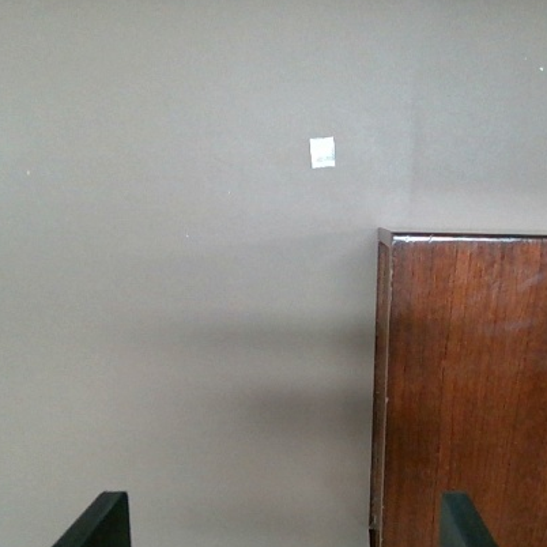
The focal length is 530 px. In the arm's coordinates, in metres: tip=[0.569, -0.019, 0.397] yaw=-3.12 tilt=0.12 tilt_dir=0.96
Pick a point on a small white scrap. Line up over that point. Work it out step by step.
Small white scrap: pixel (321, 144)
Where the gripper would land: (335, 295)
Gap right in the image ~ -0.012 m
Gap up in the image ~ 0.156 m
Image right, in the arm's axes = (cos(yaw), sin(yaw)) = (cos(-3.12), sin(-3.12)) = (-1.000, -0.022)
Image up, in the arm's axes = (-sin(yaw), cos(yaw)) = (0.022, -1.000)
Move = gap right * image right + gap up * image up = -0.012 * (-1.000, -0.022) + 0.156 * (0.022, -1.000) = (0.015, -0.156) m
Goal = tip + move = (0.569, -0.019) + (0.015, -0.156) = (0.584, -0.175) m
Distance to move = sqrt(0.015**2 + (-0.156)**2) = 0.157 m
Lined up before the move (within 0.02 m)? 0.157 >= 0.02, so no
